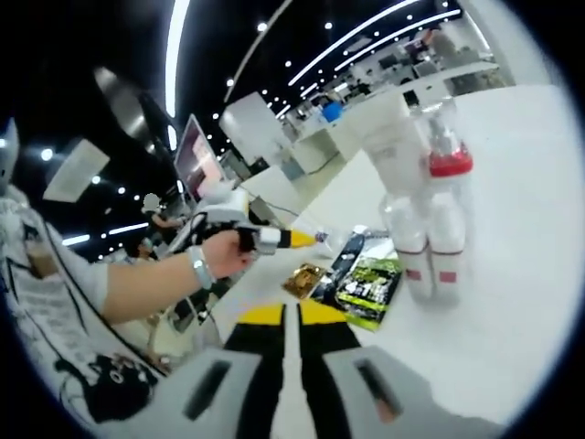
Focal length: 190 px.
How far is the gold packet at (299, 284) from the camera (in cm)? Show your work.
True size ≈ 6.4 cm
Edge pixels: (291, 295), (314, 265)
Size in pixels = √((314 − 291)² + (295 − 265)²) = 38 px
Depth = focal length × true size / size in pixels = 190 × 6.4 / 38 = 32.0 cm
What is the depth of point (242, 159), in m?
4.298
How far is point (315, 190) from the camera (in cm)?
285.1
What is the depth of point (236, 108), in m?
3.623
